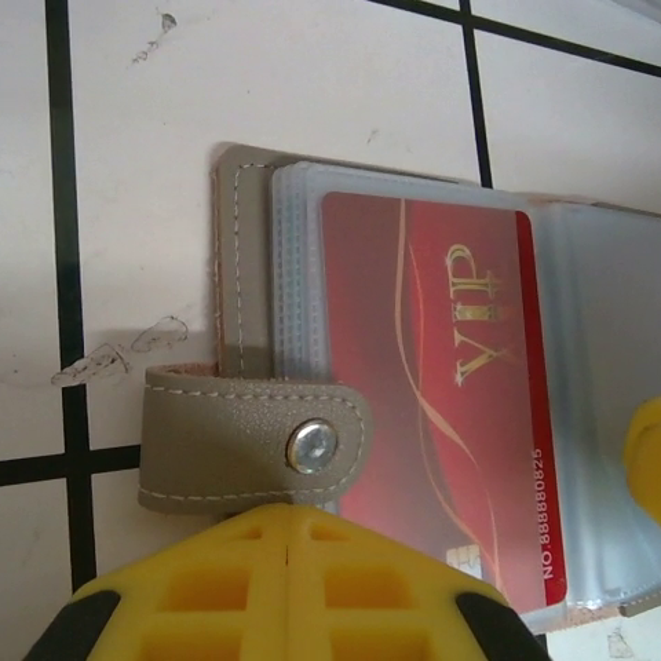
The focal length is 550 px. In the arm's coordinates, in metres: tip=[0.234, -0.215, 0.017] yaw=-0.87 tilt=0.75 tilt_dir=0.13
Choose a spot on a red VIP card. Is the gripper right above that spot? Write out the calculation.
Red VIP card: at (437, 331)
Going straight down, the gripper lands at: (265, 522)
Error right in the picture: about 0.032 m
Error up in the picture: about 0.037 m
Picture right, in the arm's axes = (cos(yaw), sin(yaw)) = (cos(-0.87), sin(-0.87)) = (0.645, -0.764)
Picture up, in the arm's axes = (-sin(yaw), cos(yaw)) = (0.764, 0.645)
Move = error right * picture right + error up * picture up = 0.032 * (0.645, -0.764) + 0.037 * (0.764, 0.645) = (0.049, -0.001) m
Goal = tip + move = (0.234, -0.215) + (0.049, -0.001) = (0.283, -0.216) m
Distance to move = sqrt(0.049^2 + (-0.001)^2) = 0.049 m
Lined up (within 0.02 m)? 0.049 >= 0.02, so no
